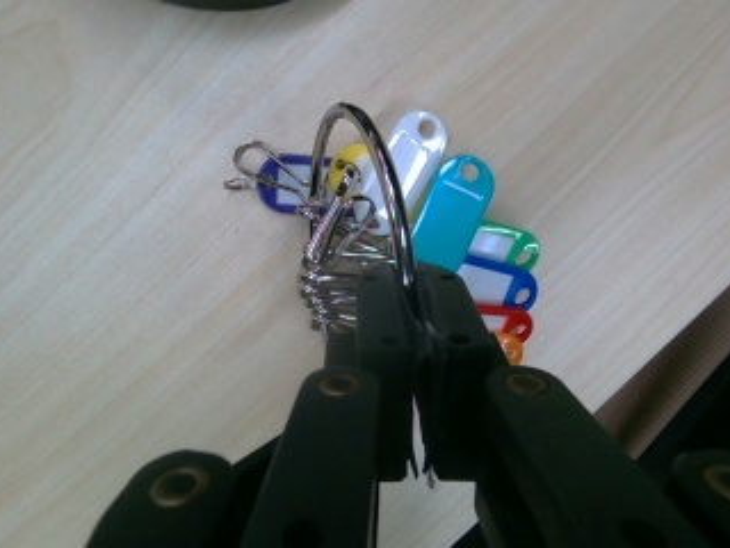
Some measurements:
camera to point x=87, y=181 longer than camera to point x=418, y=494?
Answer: No
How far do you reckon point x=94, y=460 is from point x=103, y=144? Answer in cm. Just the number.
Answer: 12.1
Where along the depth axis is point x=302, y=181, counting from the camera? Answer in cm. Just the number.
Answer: 18.6
